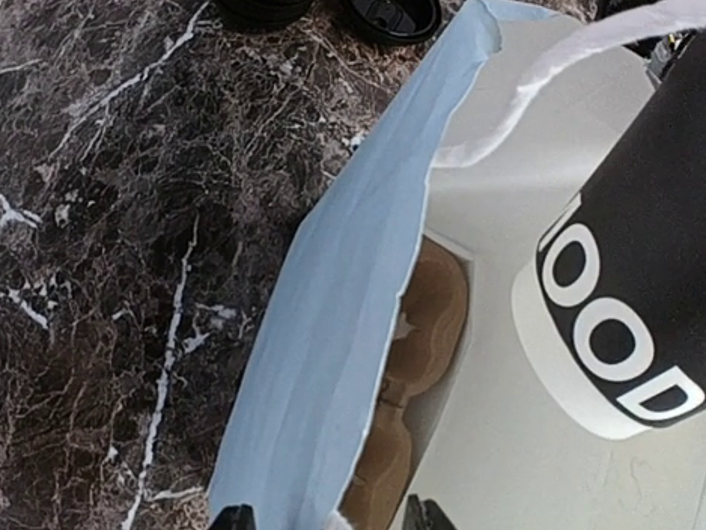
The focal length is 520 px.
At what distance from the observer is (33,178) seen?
12.52 inches

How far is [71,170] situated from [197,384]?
17.7 cm

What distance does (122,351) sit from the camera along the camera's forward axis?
319 mm

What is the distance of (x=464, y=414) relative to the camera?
30.5 cm

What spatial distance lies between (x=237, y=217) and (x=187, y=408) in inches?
5.37

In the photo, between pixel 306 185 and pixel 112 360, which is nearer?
pixel 112 360

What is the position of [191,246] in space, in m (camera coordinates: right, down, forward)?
(-0.110, -0.013, 0.343)

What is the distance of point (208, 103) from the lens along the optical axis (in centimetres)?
36.2

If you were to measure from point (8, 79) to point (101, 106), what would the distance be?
8.7 cm

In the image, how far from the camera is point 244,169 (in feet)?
1.185

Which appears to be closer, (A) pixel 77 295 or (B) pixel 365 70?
(A) pixel 77 295

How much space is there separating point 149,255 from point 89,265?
0.143 feet

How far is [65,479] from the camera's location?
29.3cm

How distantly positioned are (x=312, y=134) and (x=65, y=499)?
320 mm

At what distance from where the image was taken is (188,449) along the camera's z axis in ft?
1.051

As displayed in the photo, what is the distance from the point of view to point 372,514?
11.58 inches

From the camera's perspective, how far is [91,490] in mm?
297

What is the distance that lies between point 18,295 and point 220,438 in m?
0.172

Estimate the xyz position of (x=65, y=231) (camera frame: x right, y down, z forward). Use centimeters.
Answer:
(-19.9, -2.3, 32.0)

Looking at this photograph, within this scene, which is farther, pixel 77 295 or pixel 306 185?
pixel 306 185

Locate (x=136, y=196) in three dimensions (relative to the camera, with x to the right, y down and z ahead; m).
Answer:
(-0.151, -0.048, 0.337)
